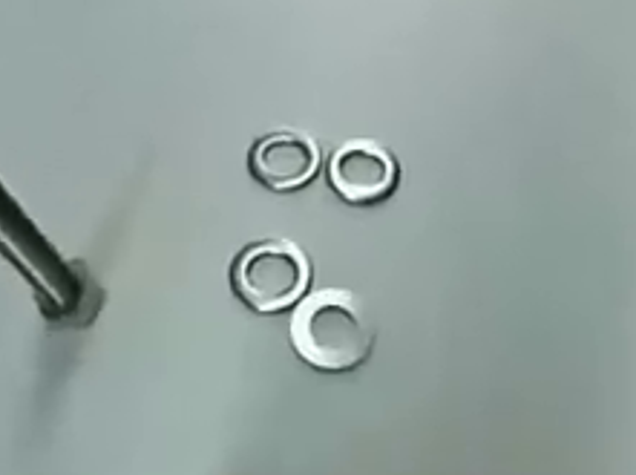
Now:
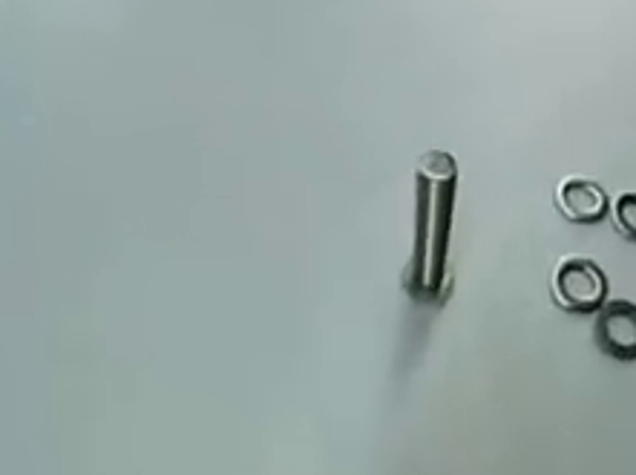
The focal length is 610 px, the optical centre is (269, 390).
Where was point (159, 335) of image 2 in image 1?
out of view
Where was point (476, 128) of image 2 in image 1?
[157, 89]
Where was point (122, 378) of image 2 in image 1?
out of view
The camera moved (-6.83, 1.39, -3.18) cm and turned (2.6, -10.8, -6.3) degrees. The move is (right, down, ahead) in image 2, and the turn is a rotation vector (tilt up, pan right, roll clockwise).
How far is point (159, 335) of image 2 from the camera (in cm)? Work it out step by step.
Same point in image 1: out of view, so can't triangulate
Estimated depth ≈ 19.8 cm
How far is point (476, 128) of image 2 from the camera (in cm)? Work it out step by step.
Same point in image 1: (157, 89)
Lens distortion: too large to triangulate
Estimated depth ≈ 20.0 cm
